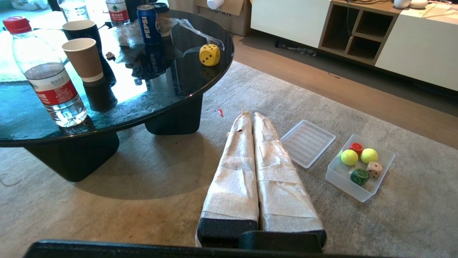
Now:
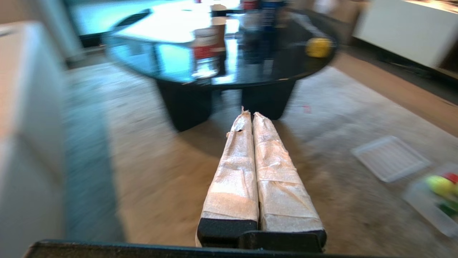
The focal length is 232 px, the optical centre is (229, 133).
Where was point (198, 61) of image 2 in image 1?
[53, 109]
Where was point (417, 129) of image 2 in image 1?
[320, 107]
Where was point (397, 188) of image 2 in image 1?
[317, 171]
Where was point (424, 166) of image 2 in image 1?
[333, 141]
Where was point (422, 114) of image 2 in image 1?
[320, 91]
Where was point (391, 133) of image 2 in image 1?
[301, 117]
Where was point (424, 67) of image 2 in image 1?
[311, 48]
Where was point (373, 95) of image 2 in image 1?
[278, 82]
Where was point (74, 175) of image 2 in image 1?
out of view
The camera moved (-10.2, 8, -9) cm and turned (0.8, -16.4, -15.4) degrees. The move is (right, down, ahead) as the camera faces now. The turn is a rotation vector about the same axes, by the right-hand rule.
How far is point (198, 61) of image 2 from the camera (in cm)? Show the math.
In image 1: (53, 109)
Lens distortion: small
With the camera's turn undone = (53, 109) rotated by (-0.8, 16.4, 15.4) degrees = (150, 84)
Parallax in x = 150 - 198 = -48 px
Pixels from centre = 150 - 229 = -79 px
Depth = (focal length * move right - pixels from centre * move ahead) / parallax = (232 * (-10.2) - (-79) * (-9)) / (-48) = (-2366.4 - 711) / (-48) = -3077.4 / (-48) = 64.1 cm
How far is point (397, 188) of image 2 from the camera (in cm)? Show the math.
In image 1: (317, 171)
Lens distortion: small
With the camera's turn undone = (317, 171) rotated by (-0.8, 16.4, 15.4) degrees = (387, 216)
Parallax in y = 216 - 188 = 28 px
Pixels from centre = 216 - 133 = 83 px
Depth = (focal length * move down - pixels from centre * move ahead) / parallax = (232 * 8 - 83 * (-9)) / 28 = (1856 - (-747)) / 28 = 2603 / 28 = 93.0 cm
